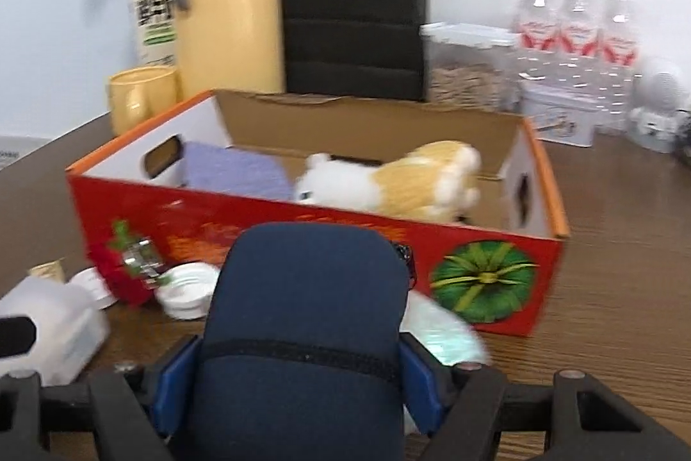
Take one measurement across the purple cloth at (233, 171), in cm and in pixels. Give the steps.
True size ≈ 9.9 cm
Opposite edges: (183, 163), (288, 180)
Size in pixels = √((288 − 183)² + (180 − 163)²) = 106 px
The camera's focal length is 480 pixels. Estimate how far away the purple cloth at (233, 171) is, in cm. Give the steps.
Distance from the camera = focal length × true size / size in pixels = 480 × 9.9 / 106 = 44.8 cm
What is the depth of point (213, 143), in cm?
50.2
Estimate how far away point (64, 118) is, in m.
1.057
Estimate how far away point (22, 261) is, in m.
0.355
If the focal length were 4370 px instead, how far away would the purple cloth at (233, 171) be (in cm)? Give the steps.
Distance from the camera = focal length × true size / size in pixels = 4370 × 9.9 / 106 = 408.1 cm
